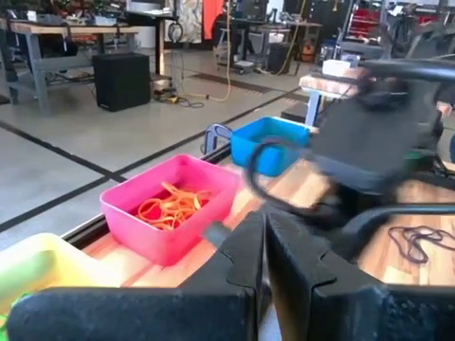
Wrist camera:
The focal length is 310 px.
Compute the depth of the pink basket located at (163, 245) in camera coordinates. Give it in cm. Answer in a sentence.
The depth of the pink basket located at (163, 245) is 36.7 cm.

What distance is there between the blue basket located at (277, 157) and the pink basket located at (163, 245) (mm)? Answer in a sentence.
A straight line from the blue basket located at (277, 157) to the pink basket located at (163, 245) would be 318 mm long.

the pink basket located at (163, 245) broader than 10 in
No

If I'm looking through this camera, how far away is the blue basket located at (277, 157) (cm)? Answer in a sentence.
From where the picture was taken, the blue basket located at (277, 157) is about 61.1 cm away.

